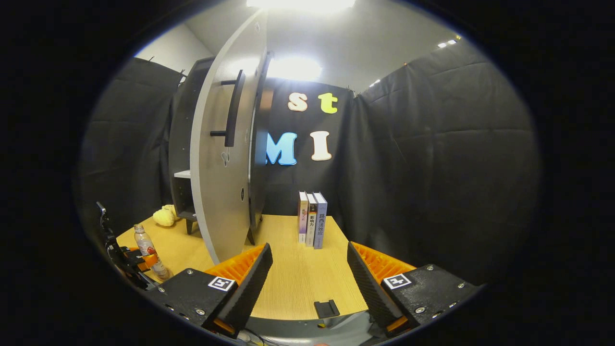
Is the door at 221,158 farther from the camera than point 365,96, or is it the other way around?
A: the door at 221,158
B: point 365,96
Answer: B: point 365,96
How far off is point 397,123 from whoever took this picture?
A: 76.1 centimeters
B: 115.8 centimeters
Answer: A: 76.1 centimeters
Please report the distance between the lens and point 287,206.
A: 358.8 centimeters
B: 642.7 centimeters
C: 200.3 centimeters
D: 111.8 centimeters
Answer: D: 111.8 centimeters
